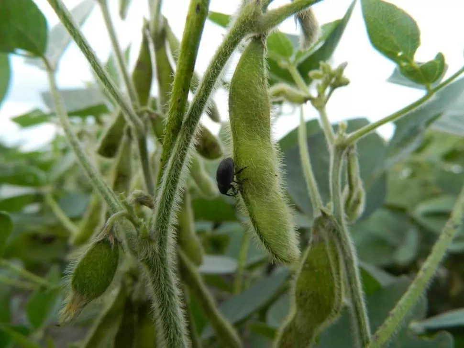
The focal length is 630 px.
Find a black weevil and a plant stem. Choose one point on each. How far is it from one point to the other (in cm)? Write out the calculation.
Black weevil: at (227, 177), depth ≈ 11.9 cm
Plant stem: at (79, 148), depth ≈ 13.1 cm
Gap in the image plane ≈ 3.2 cm
Depth gap = 13.1 - 11.9 = 1.2 cm
Straight-line distance = sqrt(gap in the image plane^2 + depth gap^2) = sqrt(3.2^2 + 1.2^2) = 3.4 cm
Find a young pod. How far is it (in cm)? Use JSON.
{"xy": [259, 156], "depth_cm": 10.5}
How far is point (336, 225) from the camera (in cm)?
12.4
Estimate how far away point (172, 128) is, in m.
0.11
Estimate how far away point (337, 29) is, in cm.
13.6
